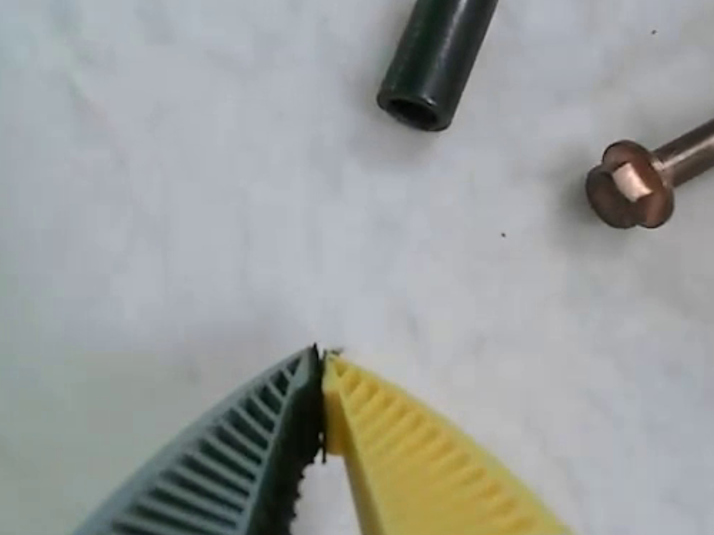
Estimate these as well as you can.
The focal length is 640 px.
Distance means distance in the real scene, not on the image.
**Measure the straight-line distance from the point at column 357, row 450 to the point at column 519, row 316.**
about 5.9 centimeters

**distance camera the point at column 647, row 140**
about 15.0 centimeters

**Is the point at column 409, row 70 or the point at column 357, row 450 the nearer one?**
the point at column 357, row 450

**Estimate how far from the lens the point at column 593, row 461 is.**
about 13.8 centimeters

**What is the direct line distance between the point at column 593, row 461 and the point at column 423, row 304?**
about 4.9 centimeters

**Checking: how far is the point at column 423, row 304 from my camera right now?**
about 14.4 centimeters

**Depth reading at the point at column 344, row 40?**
about 15.6 centimeters

